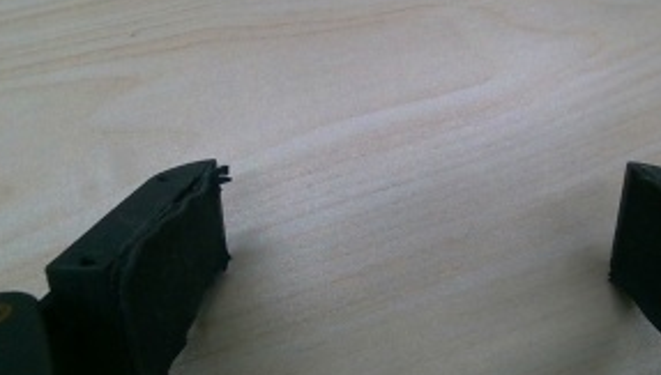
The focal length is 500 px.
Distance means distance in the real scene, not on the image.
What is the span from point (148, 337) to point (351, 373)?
1.64 inches

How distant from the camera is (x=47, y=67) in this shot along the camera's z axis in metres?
0.134

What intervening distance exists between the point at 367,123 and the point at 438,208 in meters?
0.027

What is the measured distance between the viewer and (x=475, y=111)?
0.386 feet

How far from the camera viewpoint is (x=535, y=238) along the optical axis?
4.05 inches

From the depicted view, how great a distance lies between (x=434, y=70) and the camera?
124mm

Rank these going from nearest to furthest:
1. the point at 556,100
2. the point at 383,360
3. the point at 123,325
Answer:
1. the point at 123,325
2. the point at 383,360
3. the point at 556,100

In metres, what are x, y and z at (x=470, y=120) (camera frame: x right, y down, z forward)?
(0.034, -0.016, 0.117)

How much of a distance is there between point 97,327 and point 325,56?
8.6 centimetres

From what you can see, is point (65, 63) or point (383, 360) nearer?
point (383, 360)

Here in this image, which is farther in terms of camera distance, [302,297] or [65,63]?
[65,63]

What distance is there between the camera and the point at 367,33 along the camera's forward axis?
0.429ft

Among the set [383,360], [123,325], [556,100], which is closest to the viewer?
[123,325]

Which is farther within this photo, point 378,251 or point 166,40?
point 166,40

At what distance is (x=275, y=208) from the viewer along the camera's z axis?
0.366ft

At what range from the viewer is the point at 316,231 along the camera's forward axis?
10.8 centimetres

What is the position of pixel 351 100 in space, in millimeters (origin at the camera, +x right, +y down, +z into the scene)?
(5, -22, 122)

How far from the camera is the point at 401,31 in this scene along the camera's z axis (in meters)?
0.130

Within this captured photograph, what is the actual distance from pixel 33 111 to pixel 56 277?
0.081 m

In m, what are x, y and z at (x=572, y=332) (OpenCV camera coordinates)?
(0.047, 0.028, 0.094)

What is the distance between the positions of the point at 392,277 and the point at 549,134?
0.166 feet

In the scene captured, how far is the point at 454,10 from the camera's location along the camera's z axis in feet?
0.433

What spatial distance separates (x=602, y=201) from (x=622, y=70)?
39 mm
